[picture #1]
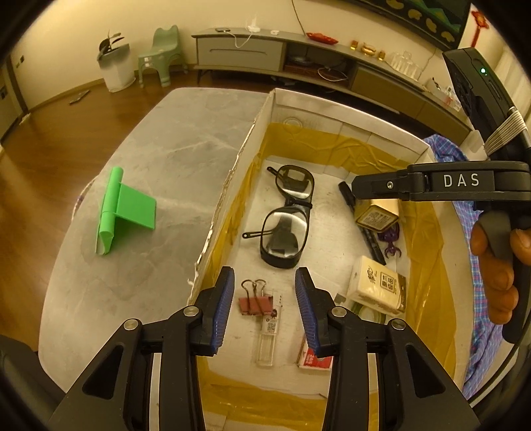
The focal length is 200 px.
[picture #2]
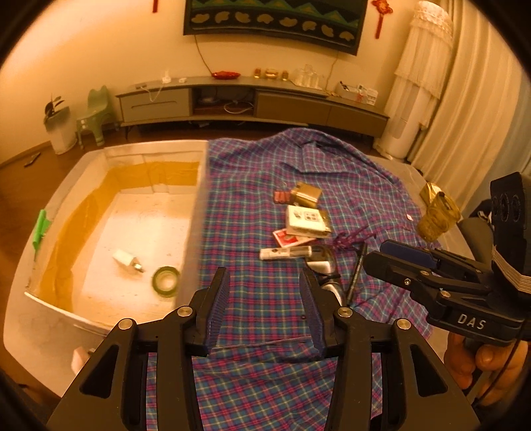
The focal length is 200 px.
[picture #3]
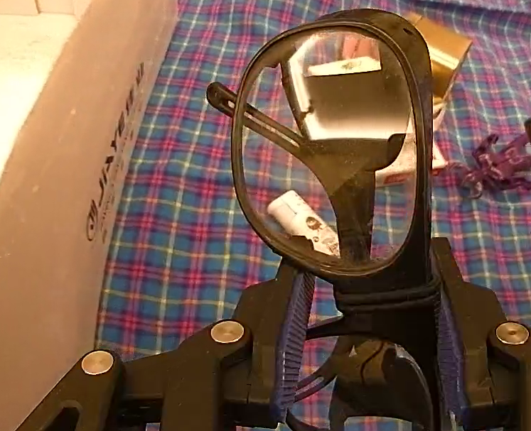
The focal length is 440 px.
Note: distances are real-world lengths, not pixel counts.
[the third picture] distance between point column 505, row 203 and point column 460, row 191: 0.034 meters
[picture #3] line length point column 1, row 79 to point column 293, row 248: 0.283 meters
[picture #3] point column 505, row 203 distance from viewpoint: 0.255 meters
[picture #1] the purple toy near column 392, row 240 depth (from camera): 0.243 meters
